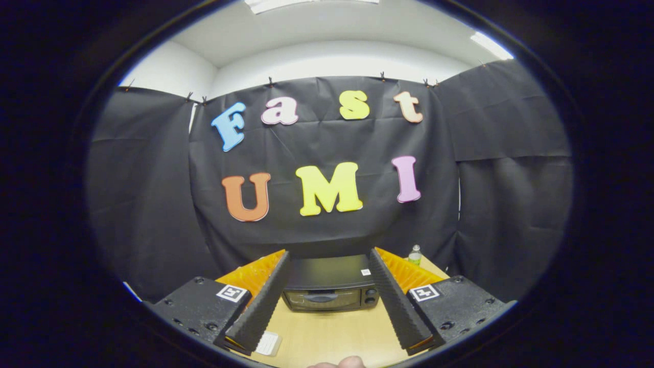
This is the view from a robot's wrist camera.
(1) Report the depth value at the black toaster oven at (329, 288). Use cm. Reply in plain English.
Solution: I'd say 43.0 cm.
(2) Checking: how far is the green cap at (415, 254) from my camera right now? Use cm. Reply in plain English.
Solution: I'd say 59.0 cm.
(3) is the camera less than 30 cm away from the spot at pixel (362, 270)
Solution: No.
